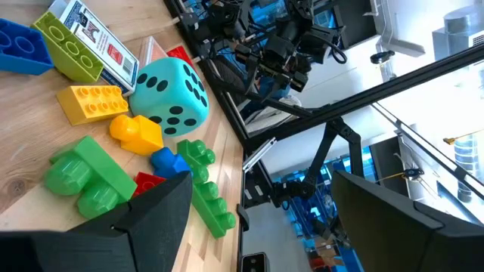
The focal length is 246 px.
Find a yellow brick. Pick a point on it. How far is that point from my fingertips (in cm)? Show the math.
Where the fingertips would meet: at (266, 181), depth ~ 11.0 cm
Yellow brick: at (93, 104), depth ~ 23.0 cm
Ahead = object depth - fingertip depth = 23.0 - 11.0 = 12.0 cm
Right of the fingertips ~ -15.2 cm
Down from the fingertips ~ -5.2 cm
Distance = sqrt(ahead**2 + right**2 + down**2) = sqrt(12.0**2 + (-15.2)**2 + (-5.2)**2) = 20.1 cm
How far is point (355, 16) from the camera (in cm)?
423.0
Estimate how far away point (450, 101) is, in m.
2.927
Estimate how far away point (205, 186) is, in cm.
37.1
